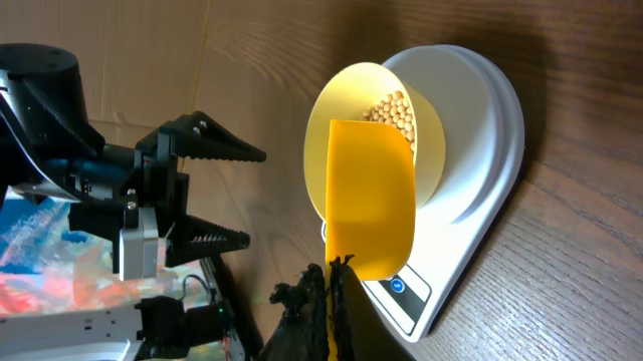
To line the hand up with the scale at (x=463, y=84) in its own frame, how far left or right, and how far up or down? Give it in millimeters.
Move the gripper 93 mm right and 40 mm up.

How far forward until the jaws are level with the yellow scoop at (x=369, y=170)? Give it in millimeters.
Close to 35 mm.

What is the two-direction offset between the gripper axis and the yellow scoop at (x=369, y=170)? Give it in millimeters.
Shift 18 mm right and 25 mm up.

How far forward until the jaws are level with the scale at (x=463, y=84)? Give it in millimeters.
Close to 144 mm.

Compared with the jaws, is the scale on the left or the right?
Hmm, right.

